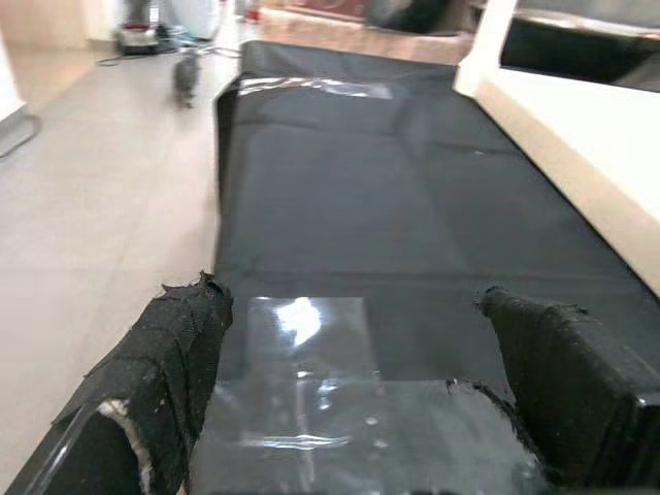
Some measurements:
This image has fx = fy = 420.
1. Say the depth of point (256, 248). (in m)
0.289 m
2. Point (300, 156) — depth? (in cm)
40.2 cm
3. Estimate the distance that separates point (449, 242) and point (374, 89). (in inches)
13.4 in
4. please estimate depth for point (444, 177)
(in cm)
40.9 cm
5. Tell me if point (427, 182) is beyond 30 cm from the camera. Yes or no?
yes
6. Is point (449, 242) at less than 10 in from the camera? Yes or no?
no
